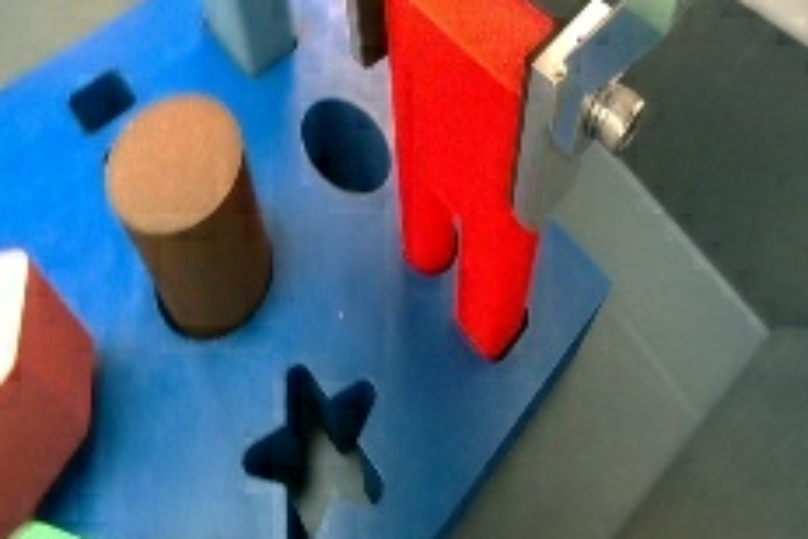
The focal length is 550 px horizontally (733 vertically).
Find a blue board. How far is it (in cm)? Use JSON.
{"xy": [162, 481], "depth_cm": 17.0}
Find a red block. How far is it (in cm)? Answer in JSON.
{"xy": [459, 36], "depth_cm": 12.5}
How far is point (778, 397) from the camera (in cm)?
22.6
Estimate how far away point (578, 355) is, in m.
0.252
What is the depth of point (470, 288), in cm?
17.5
